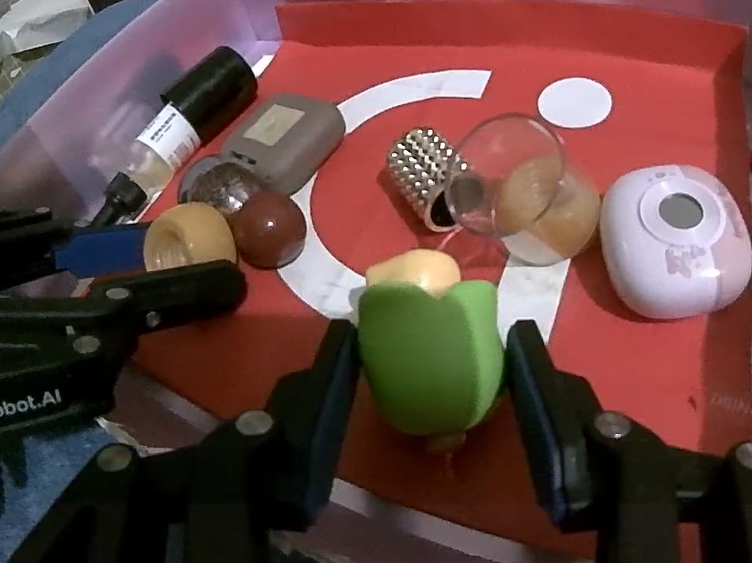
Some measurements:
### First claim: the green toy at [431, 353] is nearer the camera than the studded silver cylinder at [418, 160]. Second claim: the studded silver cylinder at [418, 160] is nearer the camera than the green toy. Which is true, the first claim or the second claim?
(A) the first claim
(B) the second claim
A

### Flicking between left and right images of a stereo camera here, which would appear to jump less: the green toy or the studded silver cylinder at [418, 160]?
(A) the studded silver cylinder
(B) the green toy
A

